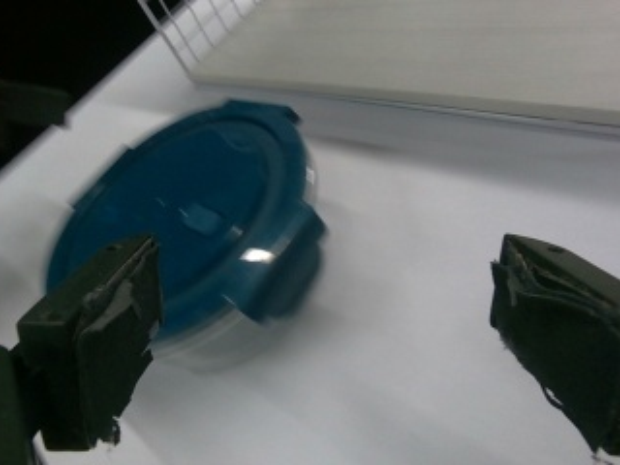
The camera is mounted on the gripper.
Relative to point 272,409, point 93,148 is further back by 8.8 inches.
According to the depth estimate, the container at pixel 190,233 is 7.6 inches from the camera.
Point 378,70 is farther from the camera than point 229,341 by 2.9 inches.
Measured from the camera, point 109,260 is 3.2 inches away.
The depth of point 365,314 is 8.3 inches.
